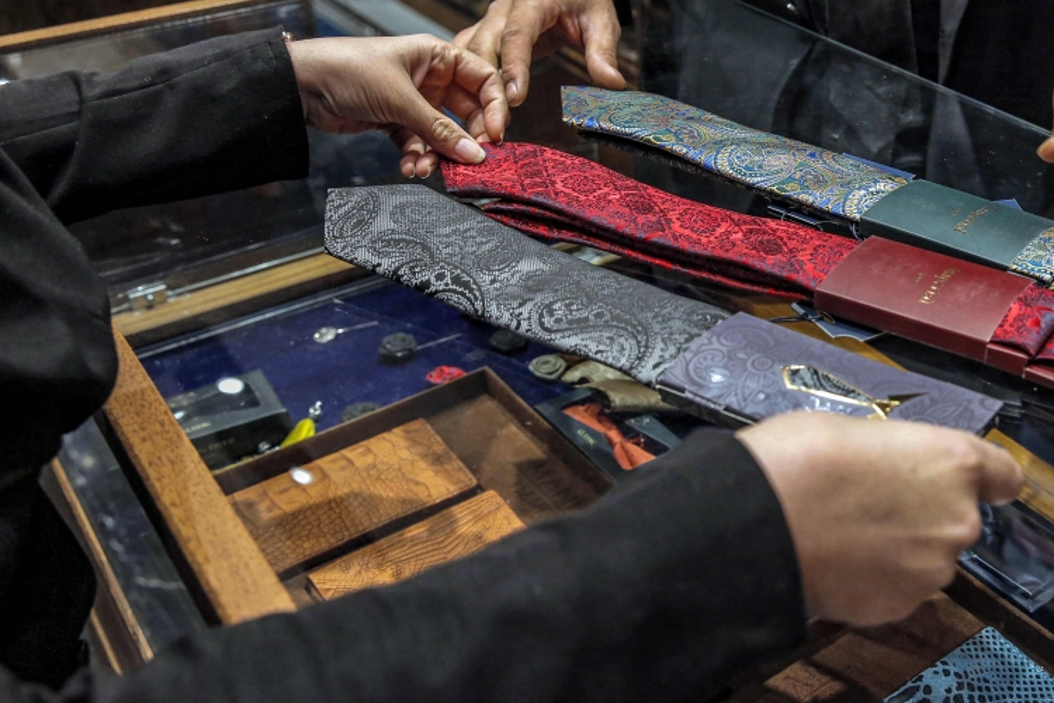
1. Not the length, the width: how wide is the folded tie near (x=619, y=314) in inches?
3.4 inches
